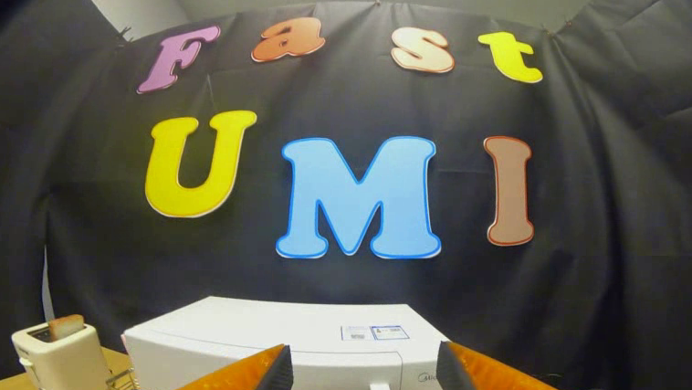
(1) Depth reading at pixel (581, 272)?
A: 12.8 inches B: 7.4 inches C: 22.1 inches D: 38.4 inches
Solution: C: 22.1 inches
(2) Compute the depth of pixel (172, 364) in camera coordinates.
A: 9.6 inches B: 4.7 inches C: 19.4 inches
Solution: A: 9.6 inches
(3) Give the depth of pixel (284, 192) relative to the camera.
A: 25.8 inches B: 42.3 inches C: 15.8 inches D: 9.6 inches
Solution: A: 25.8 inches
